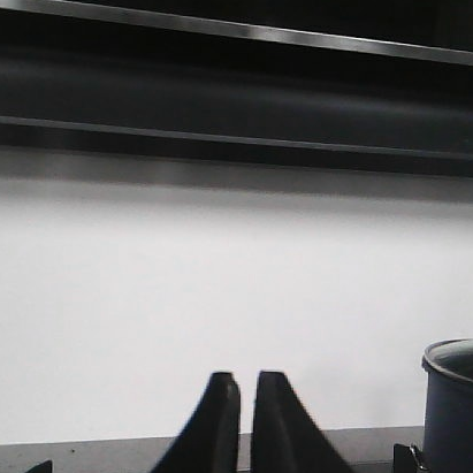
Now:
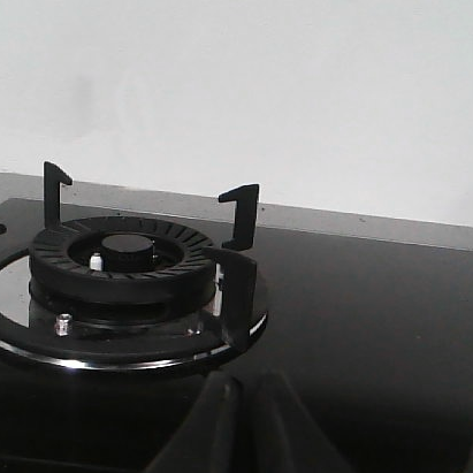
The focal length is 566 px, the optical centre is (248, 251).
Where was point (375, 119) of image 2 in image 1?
[174, 347]
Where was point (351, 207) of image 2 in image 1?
[163, 430]
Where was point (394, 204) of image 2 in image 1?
hidden
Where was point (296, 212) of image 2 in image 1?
[108, 447]
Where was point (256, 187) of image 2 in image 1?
[48, 463]
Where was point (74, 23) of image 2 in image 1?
out of view
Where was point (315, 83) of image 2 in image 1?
[115, 323]
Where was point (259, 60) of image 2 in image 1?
[59, 309]
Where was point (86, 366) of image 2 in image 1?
out of view
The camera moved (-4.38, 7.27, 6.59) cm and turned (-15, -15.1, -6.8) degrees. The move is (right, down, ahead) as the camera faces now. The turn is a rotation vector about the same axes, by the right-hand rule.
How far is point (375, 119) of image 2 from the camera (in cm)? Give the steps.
In image 1: (174, 347)
Lens distortion: small
Corrected for the turn = (174, 347) rotated by (15, 15.1, 6.8) degrees = (323, 197)
Shift in y = 197 − 119 = 78 px
Pixels from centre = 197 − 251 = -54 px
Depth = (focal length × move down − pixels from centre × move ahead) ÷ shift = (566 × 7.27 − (-54) × 6.59) ÷ 78 = (4114.82 − (-355.86)) ÷ 78 = 4470.68 ÷ 78 = 57.3 cm
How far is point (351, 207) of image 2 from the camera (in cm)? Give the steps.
In image 1: (163, 430)
Lens distortion: small
Corrected for the turn = (163, 430) rotated by (15, 15.1, 6.8) degrees = (303, 273)
Shift in y = 273 − 207 = 66 px
Pixels from centre = 273 − 251 = 22 px
Depth = (focal length × move down − pixels from centre × move ahead) ÷ shift = (566 × 7.27 − 22 × 6.59) ÷ 66 = (4114.82 − 144.98) ÷ 66 = 3969.84 ÷ 66 = 60.1 cm
